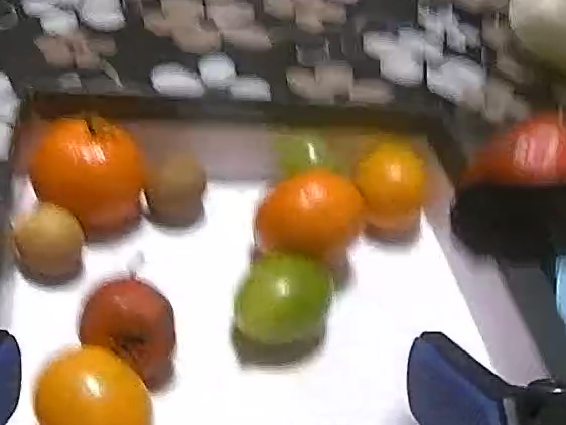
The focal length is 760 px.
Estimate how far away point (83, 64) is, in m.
0.384
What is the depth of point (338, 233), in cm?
26.0
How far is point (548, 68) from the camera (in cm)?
47.4
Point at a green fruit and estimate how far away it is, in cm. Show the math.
Location: (281, 302)
Endpoints: (236, 294), (329, 306)
Apparent size = √((329 − 236)² + (306 − 294)²) = 94 px
Actual size ≈ 3.1 cm
Distance from the camera = focal length × actual size / apparent size = 760 × 3.1 / 94 = 25.1 cm
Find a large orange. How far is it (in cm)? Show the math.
Location: (315, 211)
Endpoints: (262, 204), (362, 221)
Apparent size = √((362 − 262)² + (221 − 204)²) = 101 px
Actual size ≈ 3.6 cm
Distance from the camera = focal length × actual size / apparent size = 760 × 3.6 / 101 = 27.1 cm
